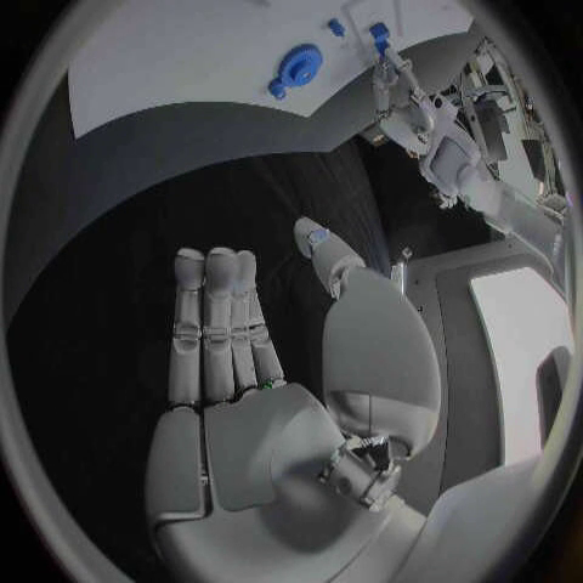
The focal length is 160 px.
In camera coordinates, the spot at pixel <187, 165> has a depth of 0.231 m.
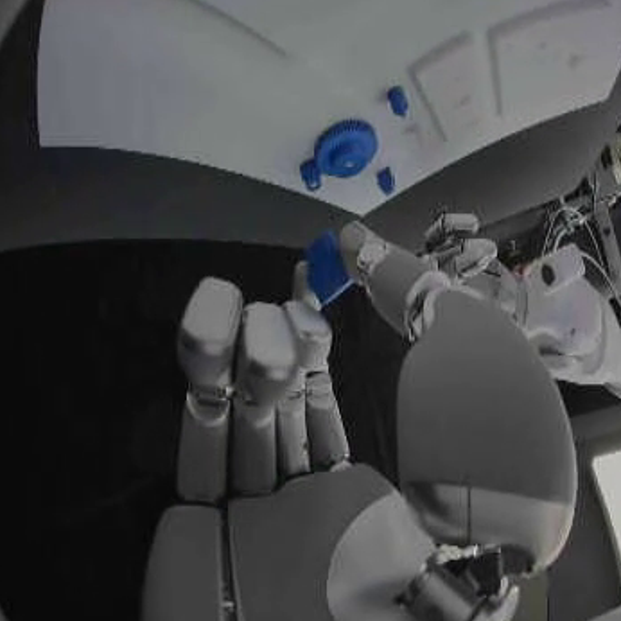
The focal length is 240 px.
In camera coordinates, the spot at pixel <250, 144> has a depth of 0.191 m.
